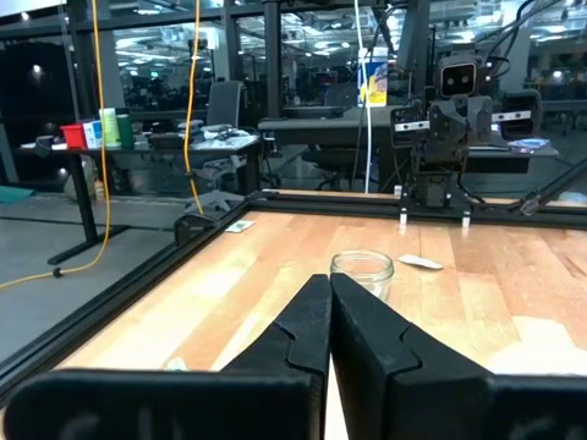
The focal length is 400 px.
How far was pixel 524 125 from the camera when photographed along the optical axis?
20.79 inches

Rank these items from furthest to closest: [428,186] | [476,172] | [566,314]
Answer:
[476,172]
[428,186]
[566,314]

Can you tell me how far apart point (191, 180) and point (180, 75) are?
196.6 centimetres

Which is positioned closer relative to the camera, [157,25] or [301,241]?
[301,241]

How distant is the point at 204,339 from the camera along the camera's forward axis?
15.94 inches

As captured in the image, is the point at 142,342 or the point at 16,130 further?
the point at 16,130

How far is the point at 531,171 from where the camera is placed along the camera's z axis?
1.06 meters

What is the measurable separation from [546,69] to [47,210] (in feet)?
15.59

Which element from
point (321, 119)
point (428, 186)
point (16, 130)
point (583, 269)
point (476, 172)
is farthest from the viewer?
point (16, 130)

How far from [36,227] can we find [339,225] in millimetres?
3670

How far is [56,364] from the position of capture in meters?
0.37

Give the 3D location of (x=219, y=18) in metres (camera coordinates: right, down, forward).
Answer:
(-0.686, -1.856, 3.639)

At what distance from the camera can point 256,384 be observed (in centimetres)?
3.5

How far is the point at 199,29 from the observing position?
3.69 meters

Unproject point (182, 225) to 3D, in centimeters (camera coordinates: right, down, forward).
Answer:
(-19.6, 1.0, 69.6)

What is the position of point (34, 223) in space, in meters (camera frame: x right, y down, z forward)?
(-2.417, 0.029, 3.608)

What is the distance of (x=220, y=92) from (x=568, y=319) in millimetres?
3429

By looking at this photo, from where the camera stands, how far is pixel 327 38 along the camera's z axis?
323.1 cm

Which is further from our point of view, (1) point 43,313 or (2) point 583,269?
(1) point 43,313

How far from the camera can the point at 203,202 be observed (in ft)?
12.28

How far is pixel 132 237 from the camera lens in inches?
125.59

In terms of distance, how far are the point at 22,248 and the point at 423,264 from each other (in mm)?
3387

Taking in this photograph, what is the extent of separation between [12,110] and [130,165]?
1511mm
